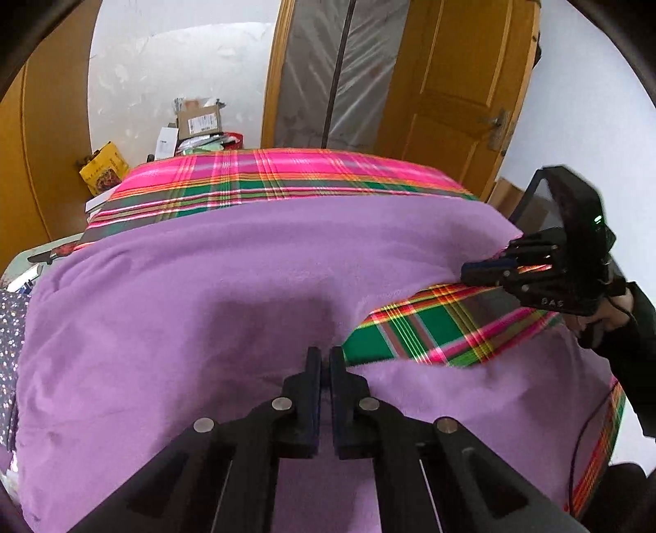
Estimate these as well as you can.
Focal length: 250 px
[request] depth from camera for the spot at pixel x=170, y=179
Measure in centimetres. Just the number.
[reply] 31.9
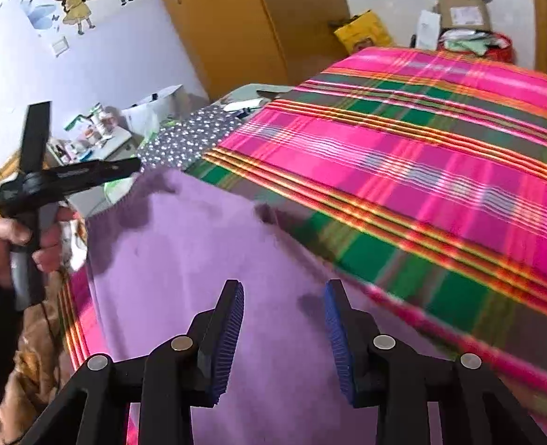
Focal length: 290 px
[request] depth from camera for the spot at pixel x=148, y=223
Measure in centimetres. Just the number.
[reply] 30.0
